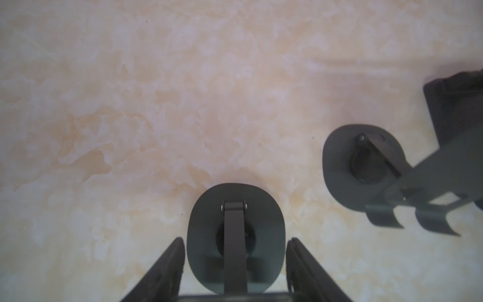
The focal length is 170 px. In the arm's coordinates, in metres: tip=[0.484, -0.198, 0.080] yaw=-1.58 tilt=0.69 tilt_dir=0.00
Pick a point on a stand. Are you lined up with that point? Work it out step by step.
Stand: pixel (235, 229)
Where the gripper would land if lowered vertically: (233, 239)
Offset right in the picture ≈ 0.001 m
Offset up in the picture ≈ 0.004 m
Picture right, in the arm's axes = (cos(yaw), sin(yaw)) = (cos(-1.58), sin(-1.58)) = (-0.009, -1.000)
Picture up, in the arm's axes = (-sin(yaw), cos(yaw)) = (1.000, -0.009)
Move = offset right · picture right + offset up · picture up = 0.001 · (-0.009, -1.000) + 0.004 · (1.000, -0.009) = (0.004, -0.001) m
New position = tip + move = (0.484, -0.198) + (0.004, -0.001) = (0.488, -0.199) m
Length of the move = √(0.004² + (-0.001)²) = 0.004 m
Lined up (within 0.02 m)? 0.004 < 0.02, so yes
